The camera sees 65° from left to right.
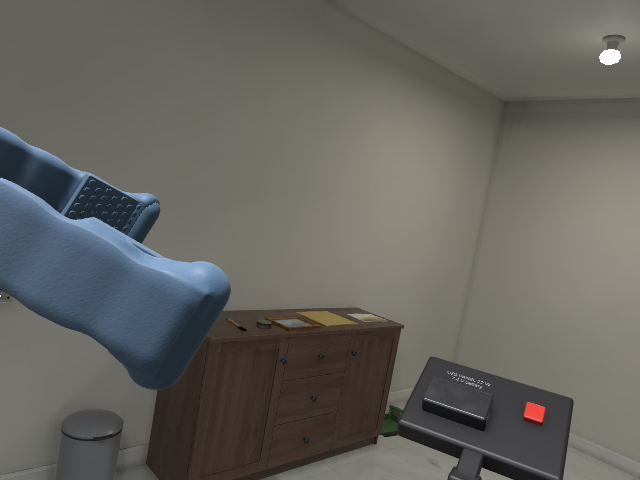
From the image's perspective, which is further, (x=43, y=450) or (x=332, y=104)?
(x=332, y=104)

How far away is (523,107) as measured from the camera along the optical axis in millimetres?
4214

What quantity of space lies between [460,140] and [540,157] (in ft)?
2.267

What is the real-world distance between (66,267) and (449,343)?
4.559 meters

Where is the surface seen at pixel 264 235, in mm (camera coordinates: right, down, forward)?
(-315, -26, 2847)

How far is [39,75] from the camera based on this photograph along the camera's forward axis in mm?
1970

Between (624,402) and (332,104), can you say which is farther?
(624,402)

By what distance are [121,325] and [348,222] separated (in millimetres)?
3183

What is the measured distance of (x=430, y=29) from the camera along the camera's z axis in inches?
118.51

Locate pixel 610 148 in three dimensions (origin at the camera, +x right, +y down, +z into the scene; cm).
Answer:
(214.5, -67.6, 370.7)

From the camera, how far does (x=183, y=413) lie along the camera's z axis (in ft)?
7.658

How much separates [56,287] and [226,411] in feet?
7.876

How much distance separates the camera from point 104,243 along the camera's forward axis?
4.61 inches

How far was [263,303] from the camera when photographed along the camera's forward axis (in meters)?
2.928

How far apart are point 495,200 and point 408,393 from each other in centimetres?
179.5

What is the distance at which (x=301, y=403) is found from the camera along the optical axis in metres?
2.670

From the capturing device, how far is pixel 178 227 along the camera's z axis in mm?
2482

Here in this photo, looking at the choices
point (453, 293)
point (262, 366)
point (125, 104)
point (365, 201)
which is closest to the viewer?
point (125, 104)

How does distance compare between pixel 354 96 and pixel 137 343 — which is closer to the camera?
pixel 137 343

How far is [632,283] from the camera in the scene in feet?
11.609

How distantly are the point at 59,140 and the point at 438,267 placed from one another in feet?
9.669

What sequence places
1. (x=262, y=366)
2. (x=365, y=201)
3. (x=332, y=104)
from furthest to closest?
1. (x=365, y=201)
2. (x=332, y=104)
3. (x=262, y=366)

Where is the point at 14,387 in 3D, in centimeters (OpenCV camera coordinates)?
(-128.1, 61.9, 210.6)
